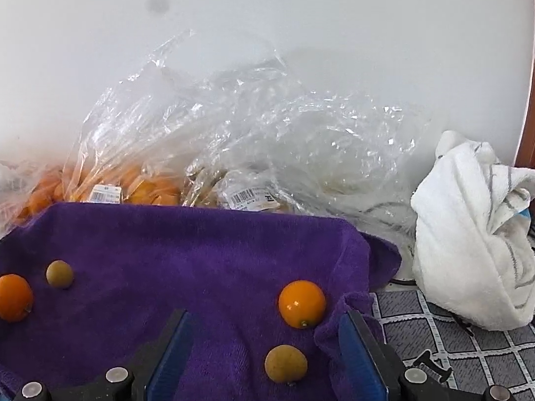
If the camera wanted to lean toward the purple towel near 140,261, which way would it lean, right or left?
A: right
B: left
B
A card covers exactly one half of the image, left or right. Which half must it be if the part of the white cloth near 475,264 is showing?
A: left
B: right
A
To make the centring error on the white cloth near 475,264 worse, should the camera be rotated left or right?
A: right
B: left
B
